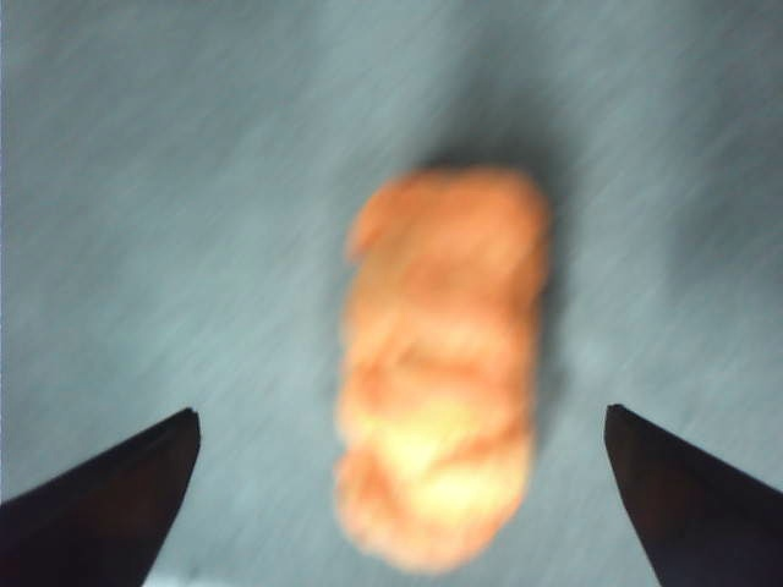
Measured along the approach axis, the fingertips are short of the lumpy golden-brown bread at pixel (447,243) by 3 cm.
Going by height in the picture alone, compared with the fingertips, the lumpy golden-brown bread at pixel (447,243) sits higher.
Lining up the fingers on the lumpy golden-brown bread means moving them 1 cm right and 3 cm up.
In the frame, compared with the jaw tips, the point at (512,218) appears higher.
